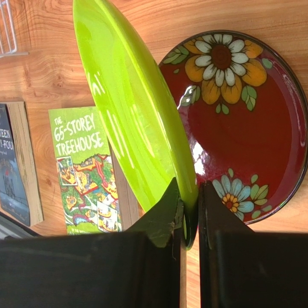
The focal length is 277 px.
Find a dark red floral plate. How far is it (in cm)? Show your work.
Pixel: (246, 122)
Opposite edges: (215, 31), (275, 212)
Size in the image = √((275 - 215)² + (212 - 31)²) = 191 px
Real size ≈ 14.4 cm
Depth = focal length · real size / size in the image = 277 · 14.4 / 191 = 20.9 cm
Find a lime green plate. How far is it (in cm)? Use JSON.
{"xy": [130, 102], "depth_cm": 18.1}
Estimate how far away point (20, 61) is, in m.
0.43
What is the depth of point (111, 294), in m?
0.03
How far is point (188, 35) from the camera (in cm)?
24.4
